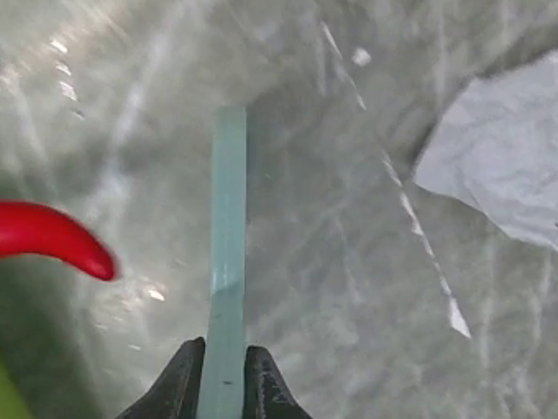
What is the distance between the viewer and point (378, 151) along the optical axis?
0.987 feet

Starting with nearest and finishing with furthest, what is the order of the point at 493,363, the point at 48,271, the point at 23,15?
the point at 23,15 → the point at 48,271 → the point at 493,363

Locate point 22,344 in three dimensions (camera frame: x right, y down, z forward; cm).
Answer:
(-12.5, 6.5, 30.2)

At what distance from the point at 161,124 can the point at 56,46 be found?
0.174ft

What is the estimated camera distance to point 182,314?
30.9 centimetres

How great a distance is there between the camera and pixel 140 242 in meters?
0.297

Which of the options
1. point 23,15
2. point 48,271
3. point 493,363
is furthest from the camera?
point 493,363

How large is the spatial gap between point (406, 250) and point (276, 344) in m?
0.079

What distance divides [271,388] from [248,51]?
0.202m

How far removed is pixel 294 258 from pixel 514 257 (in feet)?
0.364

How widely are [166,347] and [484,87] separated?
0.632 ft

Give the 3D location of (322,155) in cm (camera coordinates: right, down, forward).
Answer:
(2.0, -2.4, 29.8)

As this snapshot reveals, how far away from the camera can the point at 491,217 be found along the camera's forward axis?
31.4 cm

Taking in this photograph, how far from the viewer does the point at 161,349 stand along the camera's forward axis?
1.022 ft

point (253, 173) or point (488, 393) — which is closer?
point (253, 173)

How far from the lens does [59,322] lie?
0.302 metres

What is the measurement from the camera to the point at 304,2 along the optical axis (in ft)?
0.921

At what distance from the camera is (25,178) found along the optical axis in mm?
284

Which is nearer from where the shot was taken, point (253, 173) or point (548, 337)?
point (253, 173)

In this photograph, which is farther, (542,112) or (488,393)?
(488,393)

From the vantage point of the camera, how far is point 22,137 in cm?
27.9

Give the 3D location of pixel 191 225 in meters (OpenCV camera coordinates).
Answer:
(-0.041, 0.008, 0.298)

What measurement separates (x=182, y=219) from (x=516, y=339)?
0.604 feet
